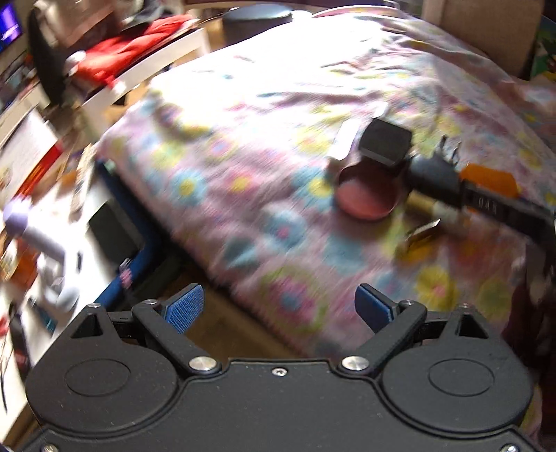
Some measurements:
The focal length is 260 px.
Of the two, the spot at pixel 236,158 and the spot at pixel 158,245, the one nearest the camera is the spot at pixel 236,158.
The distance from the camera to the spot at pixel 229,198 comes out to 31.2 cm.
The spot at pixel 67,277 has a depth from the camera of 33.1 cm.
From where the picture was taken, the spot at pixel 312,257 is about 27.0 cm away.
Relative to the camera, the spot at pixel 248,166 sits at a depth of 32.1 cm.
